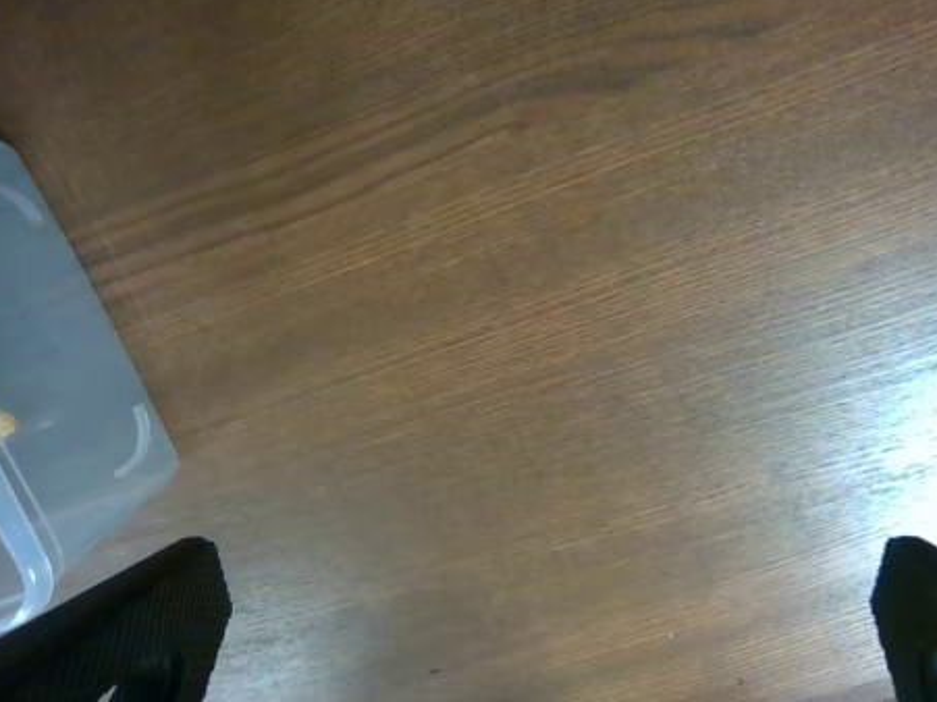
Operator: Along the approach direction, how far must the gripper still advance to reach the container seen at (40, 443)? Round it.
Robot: 13 centimeters more.
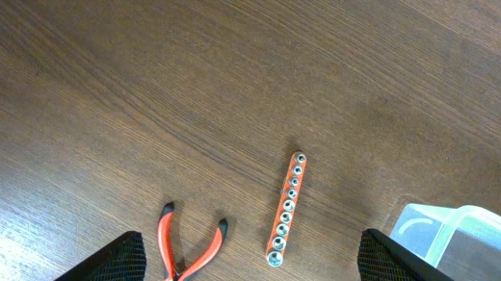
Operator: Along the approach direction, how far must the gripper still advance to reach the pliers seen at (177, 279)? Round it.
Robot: 16 centimeters more.
